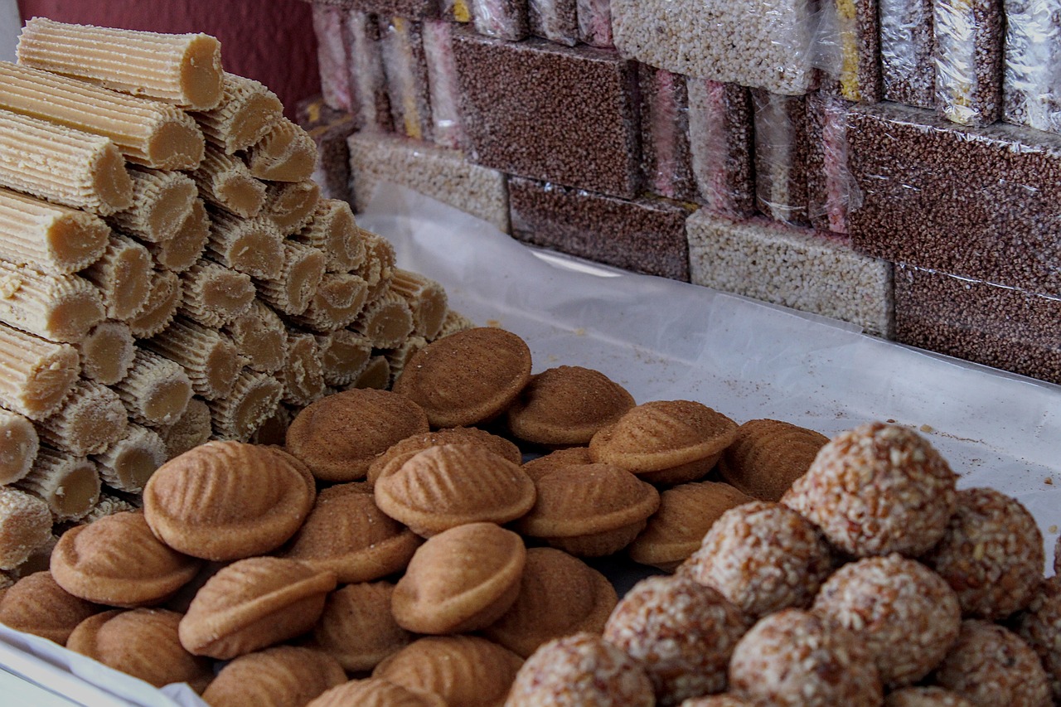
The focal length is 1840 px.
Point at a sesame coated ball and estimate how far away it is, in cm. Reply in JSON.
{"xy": [876, 491], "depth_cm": 53.6}
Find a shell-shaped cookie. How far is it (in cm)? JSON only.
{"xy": [228, 499], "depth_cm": 63.3}
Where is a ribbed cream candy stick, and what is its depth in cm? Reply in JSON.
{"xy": [128, 60], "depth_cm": 70.7}
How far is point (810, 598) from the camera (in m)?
0.54
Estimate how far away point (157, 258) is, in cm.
69.6
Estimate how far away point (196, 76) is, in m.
0.69
